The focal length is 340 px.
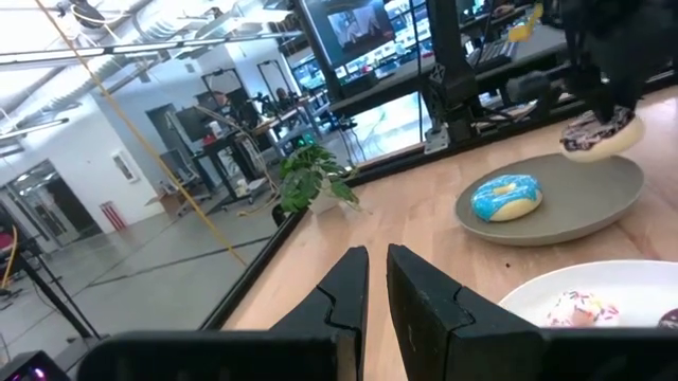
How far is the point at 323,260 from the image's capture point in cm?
52.2

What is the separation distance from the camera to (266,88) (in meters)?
4.336

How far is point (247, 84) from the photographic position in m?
4.285

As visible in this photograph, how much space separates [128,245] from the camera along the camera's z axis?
4.001 metres

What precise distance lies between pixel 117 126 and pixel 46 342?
9.316 ft

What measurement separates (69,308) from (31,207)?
2797 mm

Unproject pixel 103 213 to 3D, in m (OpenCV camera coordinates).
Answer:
(-3.142, 0.253, 4.475)

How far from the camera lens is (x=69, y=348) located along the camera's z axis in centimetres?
213.4

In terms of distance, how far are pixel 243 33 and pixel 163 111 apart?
4.579 ft

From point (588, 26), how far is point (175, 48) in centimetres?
473.3

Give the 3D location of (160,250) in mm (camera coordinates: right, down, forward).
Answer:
(-1926, 598, 3622)

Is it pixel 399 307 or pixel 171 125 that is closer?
pixel 399 307

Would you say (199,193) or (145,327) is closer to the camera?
(145,327)

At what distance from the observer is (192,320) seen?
2.011 meters

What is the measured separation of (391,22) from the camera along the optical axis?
4.497ft

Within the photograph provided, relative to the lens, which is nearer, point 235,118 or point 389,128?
point 389,128

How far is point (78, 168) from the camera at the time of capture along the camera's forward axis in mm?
4337
